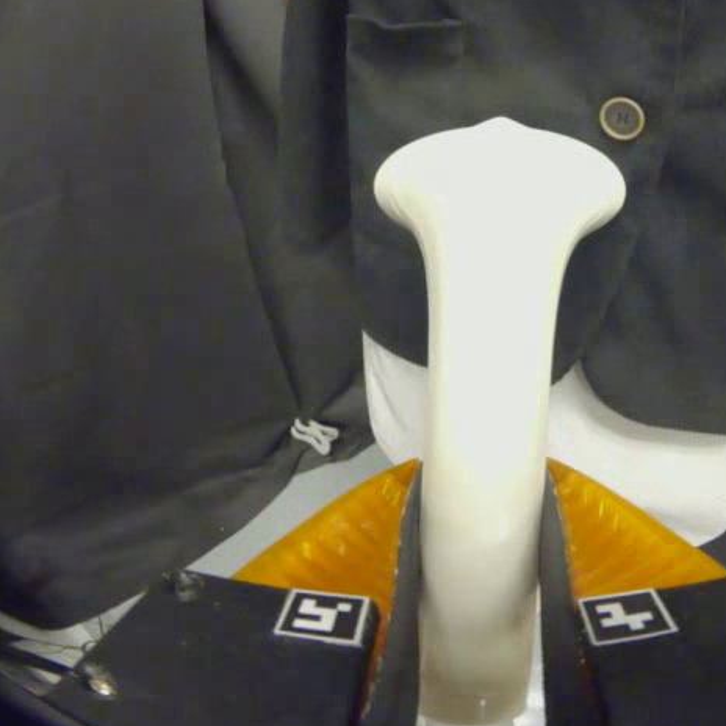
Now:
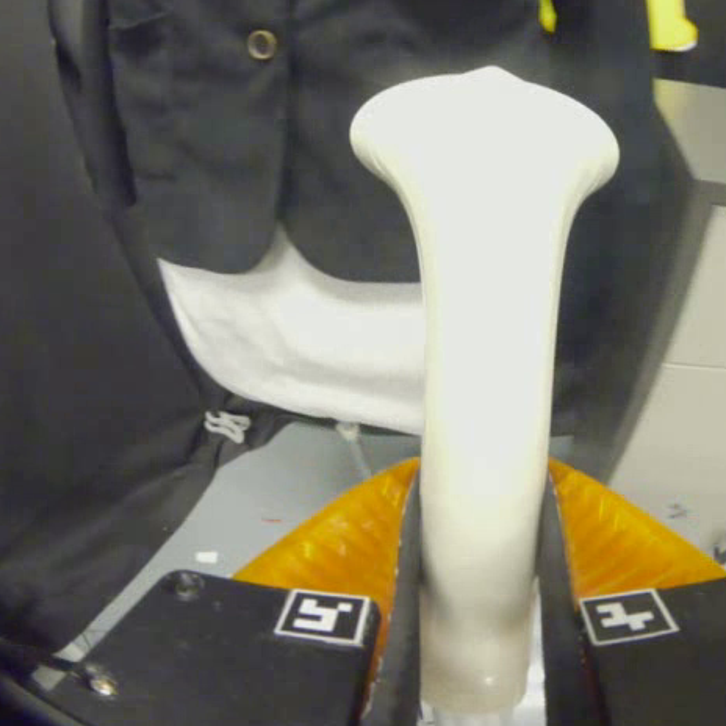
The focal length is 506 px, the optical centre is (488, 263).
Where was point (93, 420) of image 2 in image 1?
[174, 415]
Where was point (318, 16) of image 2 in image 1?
[712, 102]
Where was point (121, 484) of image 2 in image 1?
[187, 479]
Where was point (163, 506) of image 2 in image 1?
[226, 506]
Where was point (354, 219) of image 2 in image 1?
[694, 365]
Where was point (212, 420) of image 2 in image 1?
[299, 427]
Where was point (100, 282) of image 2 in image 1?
[216, 278]
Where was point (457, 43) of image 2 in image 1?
out of view
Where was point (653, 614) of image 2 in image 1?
on the gripper
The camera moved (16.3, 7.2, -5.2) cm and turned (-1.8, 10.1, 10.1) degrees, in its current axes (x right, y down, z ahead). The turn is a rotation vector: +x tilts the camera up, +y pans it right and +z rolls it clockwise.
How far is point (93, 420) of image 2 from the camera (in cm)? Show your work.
Same point in image 1: (174, 415)
Lens distortion: too large to triangulate
Depth by eye ≈ 88.2 cm
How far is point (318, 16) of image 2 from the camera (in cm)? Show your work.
Same point in image 1: (712, 102)
Lens distortion: too large to triangulate
Depth by eye ≈ 27.1 cm
